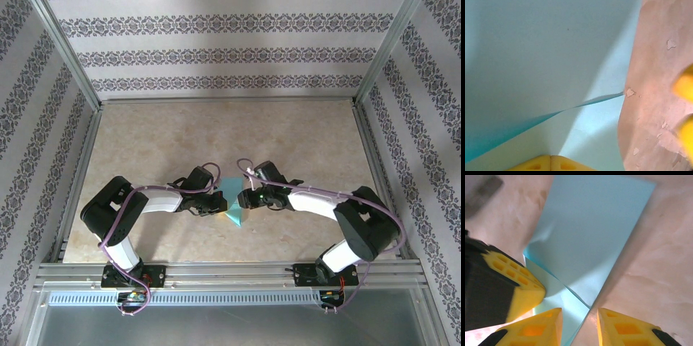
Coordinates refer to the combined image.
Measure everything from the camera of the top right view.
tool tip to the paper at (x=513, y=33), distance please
2.3 in
